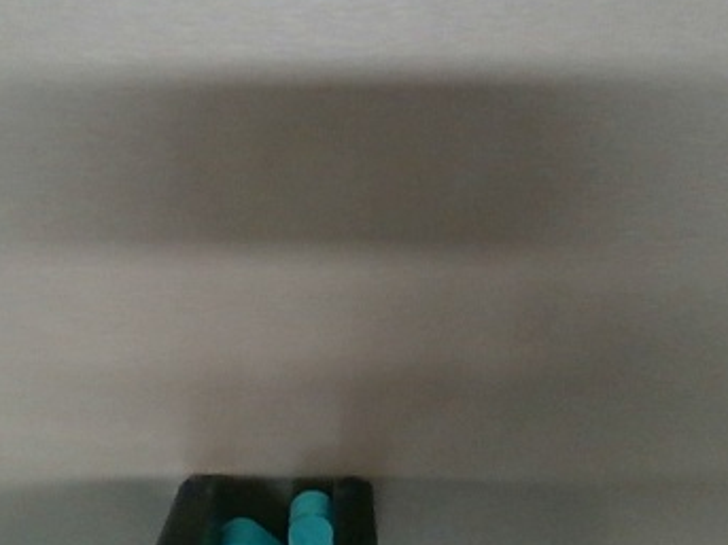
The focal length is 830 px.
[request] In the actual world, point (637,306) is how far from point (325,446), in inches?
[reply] 2.5 inches
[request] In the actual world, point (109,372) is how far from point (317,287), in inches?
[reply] 1.6 inches
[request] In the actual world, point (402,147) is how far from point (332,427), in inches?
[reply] 2.1 inches
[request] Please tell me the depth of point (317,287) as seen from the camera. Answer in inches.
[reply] 5.8 inches
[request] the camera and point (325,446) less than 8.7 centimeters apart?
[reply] no
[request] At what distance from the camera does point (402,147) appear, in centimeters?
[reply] 14.0 centimeters
